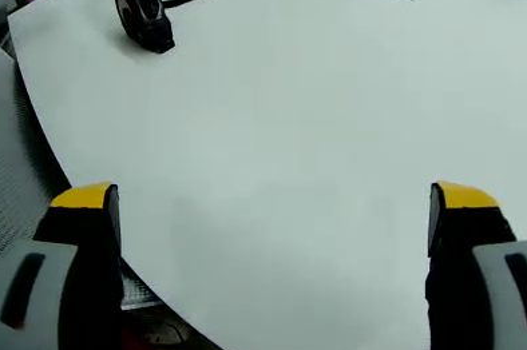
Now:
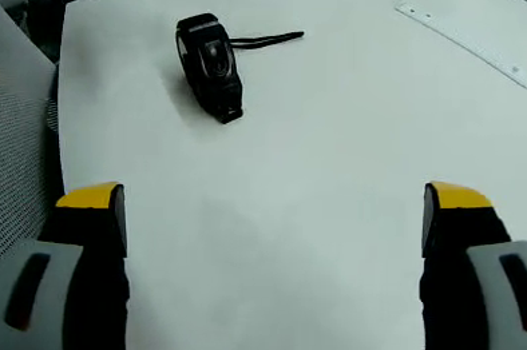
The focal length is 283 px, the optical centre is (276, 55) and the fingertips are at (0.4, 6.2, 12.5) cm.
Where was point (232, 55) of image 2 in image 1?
[160, 2]
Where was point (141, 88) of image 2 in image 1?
[89, 48]
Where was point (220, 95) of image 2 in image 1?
[155, 30]
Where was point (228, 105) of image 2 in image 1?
[164, 38]
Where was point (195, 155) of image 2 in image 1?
[142, 79]
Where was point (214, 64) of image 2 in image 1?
[149, 5]
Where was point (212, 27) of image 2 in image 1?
out of view
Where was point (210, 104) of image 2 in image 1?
[149, 41]
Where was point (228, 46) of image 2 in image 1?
out of view
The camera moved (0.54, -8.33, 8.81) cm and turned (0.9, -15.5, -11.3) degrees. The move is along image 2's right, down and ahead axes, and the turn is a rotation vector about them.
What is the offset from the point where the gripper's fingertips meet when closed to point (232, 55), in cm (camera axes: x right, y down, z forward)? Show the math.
Same point in image 1: (160, 2)
Lens distortion: too large to triangulate
Depth by eye ≈ 26.9 cm
Right of the camera = (x − centre x) × depth ÷ focal length = (232 − 276) × 26.9 ÷ 283 = -4.2 cm
Down from the camera = (y − centre y) × depth ÷ focal length = (55 − 55) × 26.9 ÷ 283 = 0.0 cm
Offset = (right, down, depth) − fingertips = (-4.2, 0.0, 26.9) − (0.4, 6.2, 12.5) = (-4.6, -6.2, 14.4) cm
Between the fingers? no
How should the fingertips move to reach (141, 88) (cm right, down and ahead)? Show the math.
Same point in image 1: (89, 48)
Lens distortion: too large to triangulate
Depth by eye ≈ 30.9 cm
Right of the camera ≈ -16.1 cm
Down from the camera ≈ 4.0 cm
Offset = (right, down, depth) − fingertips = (-16.1, 4.0, 30.9) − (0.4, 6.2, 12.5) = (-16.5, -2.2, 18.4) cm
Between the fingers? no
